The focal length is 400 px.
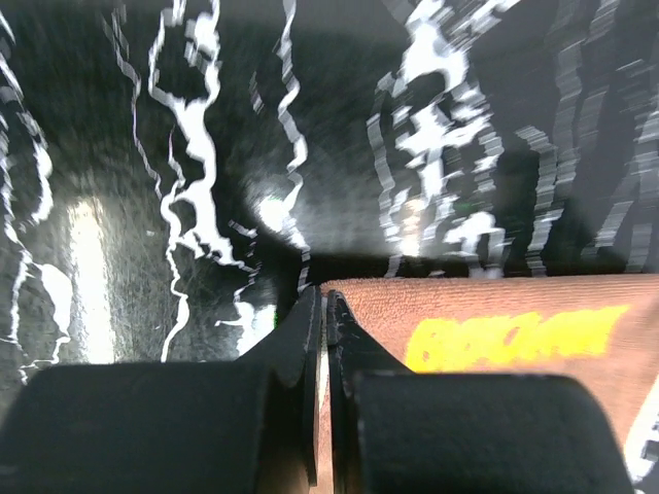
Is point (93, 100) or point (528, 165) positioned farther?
point (528, 165)

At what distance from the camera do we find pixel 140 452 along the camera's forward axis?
3.0 cm

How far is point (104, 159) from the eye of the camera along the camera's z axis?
5.56 inches

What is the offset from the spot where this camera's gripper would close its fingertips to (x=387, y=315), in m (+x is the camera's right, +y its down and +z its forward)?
(0.026, 0.008, 0.022)

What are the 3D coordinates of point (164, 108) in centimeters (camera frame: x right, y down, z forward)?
(-6.0, -5.1, 14.3)

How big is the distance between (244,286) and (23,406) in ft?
0.449

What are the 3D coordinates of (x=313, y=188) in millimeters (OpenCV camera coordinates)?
(-7, -26, 168)

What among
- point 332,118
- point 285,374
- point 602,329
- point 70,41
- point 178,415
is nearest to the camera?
point 178,415

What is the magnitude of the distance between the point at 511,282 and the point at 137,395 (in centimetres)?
19.9

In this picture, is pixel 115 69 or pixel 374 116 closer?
pixel 115 69

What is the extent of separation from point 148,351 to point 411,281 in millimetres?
116

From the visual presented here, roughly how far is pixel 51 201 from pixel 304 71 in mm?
103

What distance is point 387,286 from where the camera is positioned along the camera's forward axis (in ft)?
0.575

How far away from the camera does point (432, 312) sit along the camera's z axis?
0.589ft

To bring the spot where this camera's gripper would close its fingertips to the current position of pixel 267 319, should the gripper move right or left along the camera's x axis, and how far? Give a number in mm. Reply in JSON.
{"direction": "left", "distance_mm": 26}

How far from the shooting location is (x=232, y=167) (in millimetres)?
155

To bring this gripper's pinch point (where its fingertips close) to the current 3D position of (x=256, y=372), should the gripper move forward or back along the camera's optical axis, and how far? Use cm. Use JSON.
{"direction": "back", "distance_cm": 11.4}

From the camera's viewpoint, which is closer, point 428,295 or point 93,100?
point 93,100

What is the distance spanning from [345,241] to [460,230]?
60 mm

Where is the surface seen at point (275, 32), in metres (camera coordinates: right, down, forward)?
(-0.021, -0.081, 0.148)

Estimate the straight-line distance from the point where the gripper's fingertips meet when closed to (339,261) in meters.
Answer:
0.034

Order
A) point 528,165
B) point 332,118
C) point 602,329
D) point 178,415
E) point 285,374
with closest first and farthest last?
1. point 178,415
2. point 285,374
3. point 332,118
4. point 528,165
5. point 602,329

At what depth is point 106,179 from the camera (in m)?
0.143

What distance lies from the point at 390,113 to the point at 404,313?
0.086 meters

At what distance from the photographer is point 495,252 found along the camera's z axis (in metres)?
0.205

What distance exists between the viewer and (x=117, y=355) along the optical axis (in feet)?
0.523

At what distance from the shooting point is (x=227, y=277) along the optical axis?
0.542 ft
